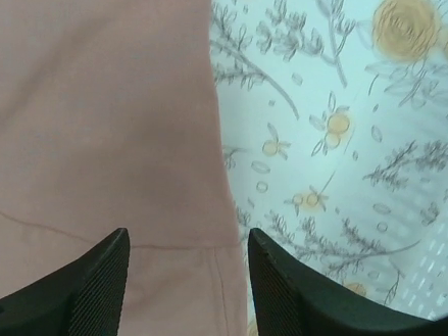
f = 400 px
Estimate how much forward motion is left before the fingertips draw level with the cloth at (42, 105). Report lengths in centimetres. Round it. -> 9 centimeters
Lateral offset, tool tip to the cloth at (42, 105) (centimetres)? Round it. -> left 8 centimeters
